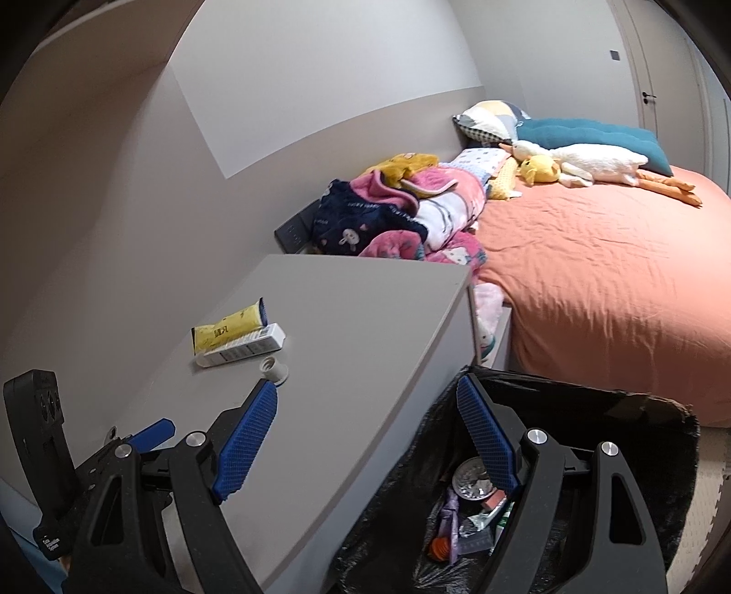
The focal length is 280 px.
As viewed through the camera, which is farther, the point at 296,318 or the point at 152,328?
the point at 152,328

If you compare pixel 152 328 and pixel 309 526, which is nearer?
pixel 309 526

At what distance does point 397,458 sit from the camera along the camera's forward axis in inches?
11.17

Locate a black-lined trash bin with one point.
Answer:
(640,411)

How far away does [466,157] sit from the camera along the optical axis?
1279 millimetres

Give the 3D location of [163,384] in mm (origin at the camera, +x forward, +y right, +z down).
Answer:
(410, -383, 145)

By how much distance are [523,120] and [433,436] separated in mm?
1998

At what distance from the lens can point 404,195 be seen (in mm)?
596

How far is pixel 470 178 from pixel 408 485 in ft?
3.024

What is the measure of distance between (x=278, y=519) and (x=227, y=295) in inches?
19.80

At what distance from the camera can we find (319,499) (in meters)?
0.198

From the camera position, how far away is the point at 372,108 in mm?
827

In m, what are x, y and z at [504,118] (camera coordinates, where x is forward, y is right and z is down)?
(1.280, 0.843, -1.160)

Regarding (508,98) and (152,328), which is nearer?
(152,328)

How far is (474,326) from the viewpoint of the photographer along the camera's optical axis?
41.1cm

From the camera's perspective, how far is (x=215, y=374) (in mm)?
377

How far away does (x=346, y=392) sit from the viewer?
0.278 metres

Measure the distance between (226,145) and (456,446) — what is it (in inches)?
29.08
